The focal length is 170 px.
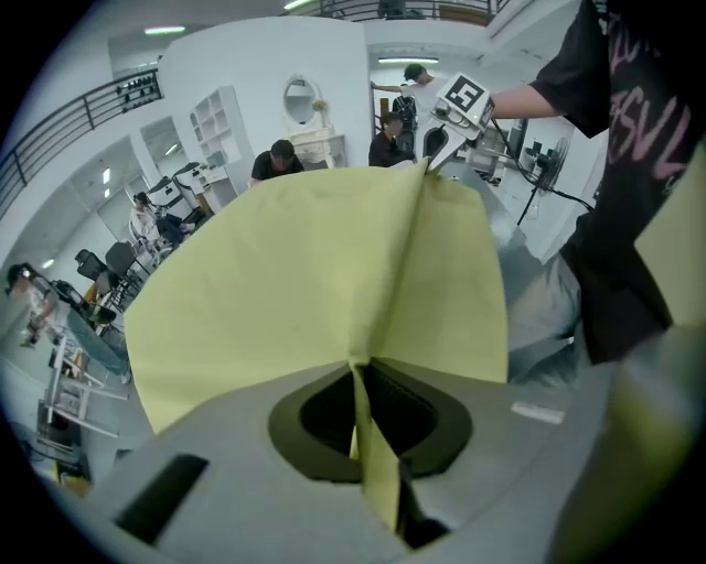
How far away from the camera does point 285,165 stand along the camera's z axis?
1.460m

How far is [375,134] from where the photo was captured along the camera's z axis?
170.8 centimetres

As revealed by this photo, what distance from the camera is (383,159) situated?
1.729m

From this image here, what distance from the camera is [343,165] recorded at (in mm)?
2076
